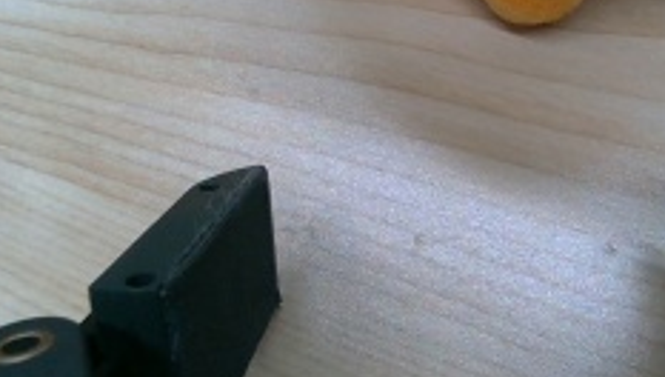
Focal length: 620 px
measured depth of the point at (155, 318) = 66 mm
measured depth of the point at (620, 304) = 98 mm
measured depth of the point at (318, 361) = 101 mm
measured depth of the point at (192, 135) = 126 mm
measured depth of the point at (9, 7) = 148 mm
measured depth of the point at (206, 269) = 74 mm
